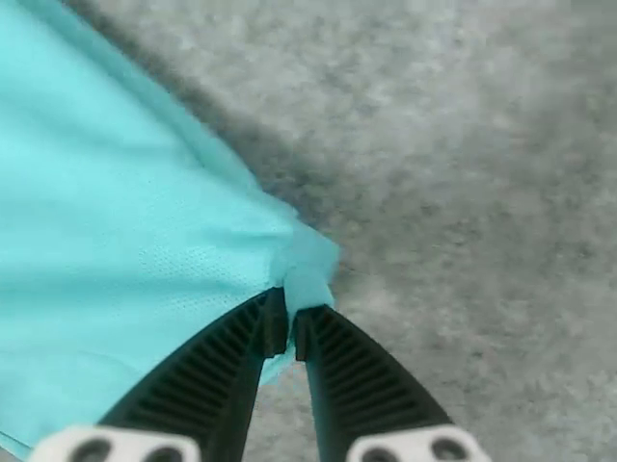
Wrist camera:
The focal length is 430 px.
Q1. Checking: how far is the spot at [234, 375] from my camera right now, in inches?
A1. Looks like 3.7 in.

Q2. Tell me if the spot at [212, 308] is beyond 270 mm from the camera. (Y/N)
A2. N

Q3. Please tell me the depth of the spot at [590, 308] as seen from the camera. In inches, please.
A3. 7.2 in from the camera.

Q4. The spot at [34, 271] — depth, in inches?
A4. About 5.9 in from the camera.

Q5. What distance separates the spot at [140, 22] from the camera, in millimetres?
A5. Roughly 139 mm from the viewpoint.

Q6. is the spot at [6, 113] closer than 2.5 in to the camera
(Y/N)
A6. N

